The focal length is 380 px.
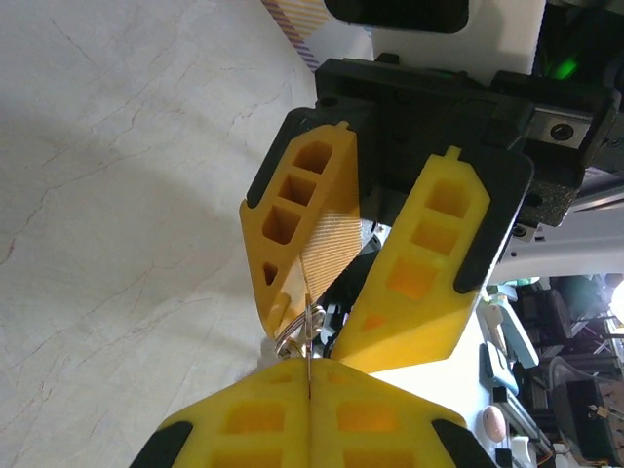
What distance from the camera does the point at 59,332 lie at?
232 millimetres

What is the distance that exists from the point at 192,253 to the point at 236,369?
0.339 ft

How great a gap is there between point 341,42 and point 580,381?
1278 mm

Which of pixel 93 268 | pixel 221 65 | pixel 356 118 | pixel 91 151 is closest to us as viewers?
pixel 356 118

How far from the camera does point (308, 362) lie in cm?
8.6

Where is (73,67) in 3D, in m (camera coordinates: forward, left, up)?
(0.286, 0.176, 0.127)

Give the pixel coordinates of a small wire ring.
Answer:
(286, 333)

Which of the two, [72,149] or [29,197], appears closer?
[29,197]

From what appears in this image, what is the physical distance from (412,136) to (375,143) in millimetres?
13

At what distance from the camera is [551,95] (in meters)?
0.11

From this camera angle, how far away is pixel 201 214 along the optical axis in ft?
1.11

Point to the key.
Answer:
(309, 327)

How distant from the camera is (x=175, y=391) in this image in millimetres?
276

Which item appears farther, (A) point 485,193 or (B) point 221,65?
(B) point 221,65

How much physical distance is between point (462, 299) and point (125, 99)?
0.32 meters

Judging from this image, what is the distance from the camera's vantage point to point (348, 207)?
0.12 meters

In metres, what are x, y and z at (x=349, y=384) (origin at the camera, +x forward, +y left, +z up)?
(0.076, -0.009, -0.030)

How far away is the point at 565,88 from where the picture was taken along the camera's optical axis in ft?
0.37

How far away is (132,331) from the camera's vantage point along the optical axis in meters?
0.27
